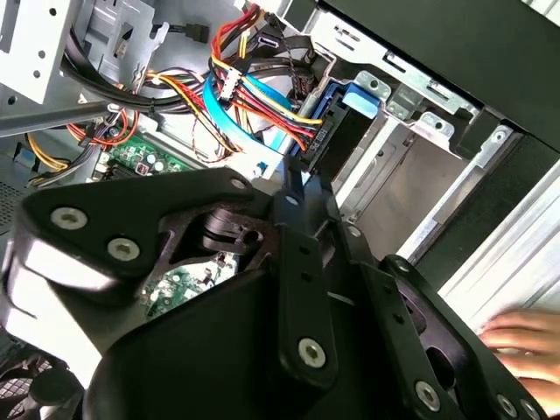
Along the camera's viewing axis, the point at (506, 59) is 13.5 centimetres out.
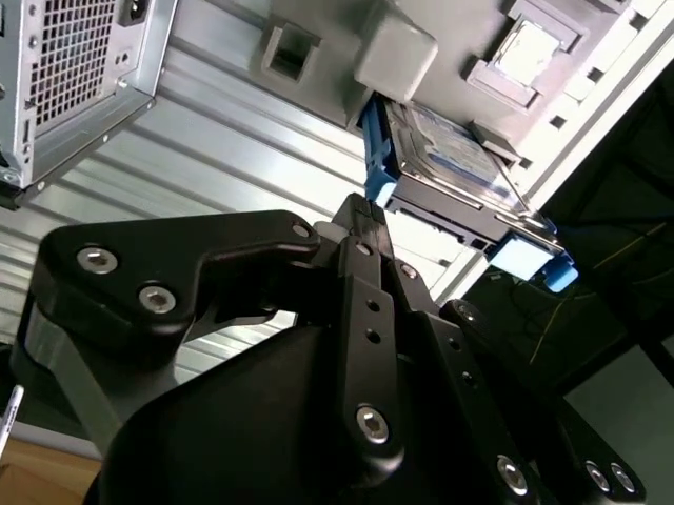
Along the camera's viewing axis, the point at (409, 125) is 25.3 centimetres out.
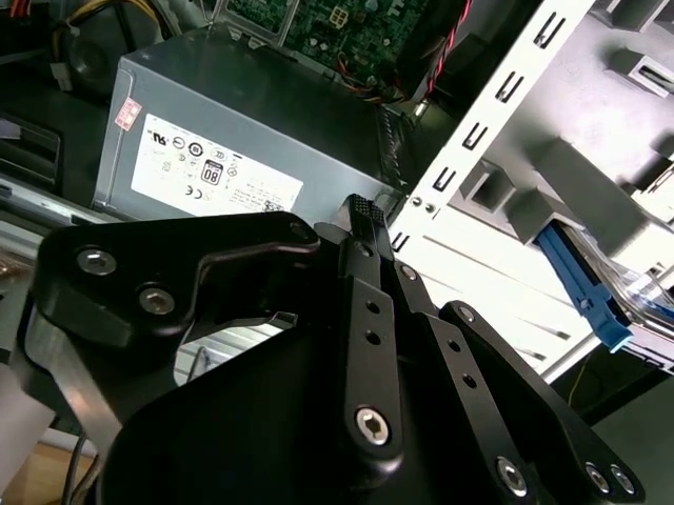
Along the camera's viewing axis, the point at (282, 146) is 19.4 centimetres out.
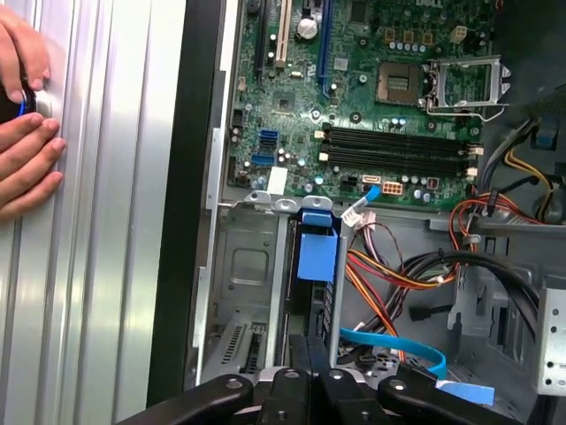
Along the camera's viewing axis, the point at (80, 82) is 36.0 centimetres out.
